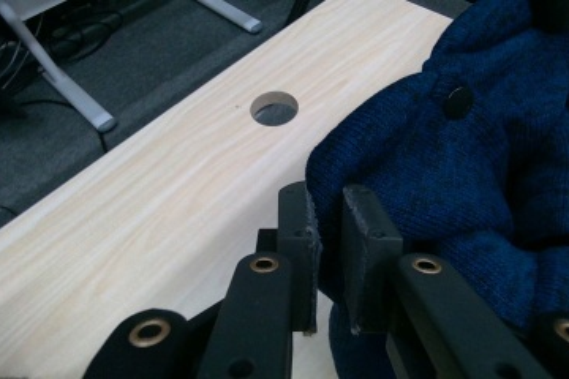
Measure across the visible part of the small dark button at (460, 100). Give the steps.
Physical size ≈ 1.3 cm
Opposite edges: (446, 116), (469, 92)
Size in the image = √((469 - 446)² + (116 - 92)²) = 33 px
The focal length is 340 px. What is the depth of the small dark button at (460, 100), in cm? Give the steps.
Depth = focal length · physical size / size in the image = 340 · 1.3 / 33 = 13.4 cm
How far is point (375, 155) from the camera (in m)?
0.10
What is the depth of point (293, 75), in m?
0.38
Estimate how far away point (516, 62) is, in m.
0.14
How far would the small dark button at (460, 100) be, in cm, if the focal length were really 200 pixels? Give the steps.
Depth = focal length · physical size / size in the image = 200 · 1.3 / 33 = 7.9 cm
